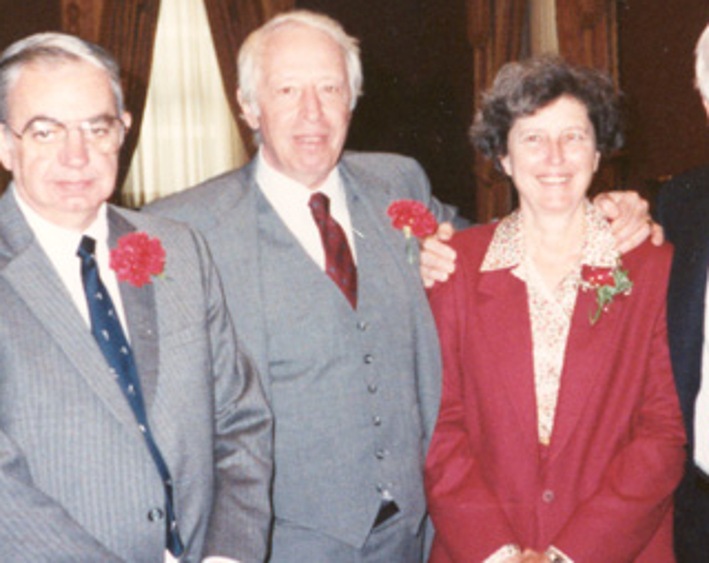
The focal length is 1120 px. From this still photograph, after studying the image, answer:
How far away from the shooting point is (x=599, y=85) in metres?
2.21

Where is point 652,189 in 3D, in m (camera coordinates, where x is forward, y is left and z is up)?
(6.86, -1.87, 0.58)

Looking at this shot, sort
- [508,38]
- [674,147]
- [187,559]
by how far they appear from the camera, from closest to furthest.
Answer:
[187,559]
[674,147]
[508,38]

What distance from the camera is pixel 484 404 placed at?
2183 mm

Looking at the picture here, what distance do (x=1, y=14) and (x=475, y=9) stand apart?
3650mm

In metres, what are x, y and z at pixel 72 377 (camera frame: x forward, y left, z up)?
(1.80, 0.44, -0.15)

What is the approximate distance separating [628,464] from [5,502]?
1073mm

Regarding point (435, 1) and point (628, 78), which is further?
point (435, 1)

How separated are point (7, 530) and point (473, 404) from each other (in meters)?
0.89

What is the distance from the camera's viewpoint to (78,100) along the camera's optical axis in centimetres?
186

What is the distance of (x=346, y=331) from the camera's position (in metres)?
2.30

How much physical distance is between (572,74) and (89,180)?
0.95 meters

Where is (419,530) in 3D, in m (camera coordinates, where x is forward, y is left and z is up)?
(2.37, -0.14, -0.52)

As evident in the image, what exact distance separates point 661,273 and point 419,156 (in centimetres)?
733

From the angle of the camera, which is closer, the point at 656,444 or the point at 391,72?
the point at 656,444

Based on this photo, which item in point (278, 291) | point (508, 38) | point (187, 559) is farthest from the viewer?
point (508, 38)

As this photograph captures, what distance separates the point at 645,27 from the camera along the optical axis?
7.18 m

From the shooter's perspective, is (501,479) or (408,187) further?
(408,187)

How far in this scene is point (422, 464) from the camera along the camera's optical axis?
2.34m

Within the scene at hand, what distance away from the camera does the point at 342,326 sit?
229cm

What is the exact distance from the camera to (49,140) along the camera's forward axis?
185 cm

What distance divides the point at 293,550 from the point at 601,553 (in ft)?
2.01

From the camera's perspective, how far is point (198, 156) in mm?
9303
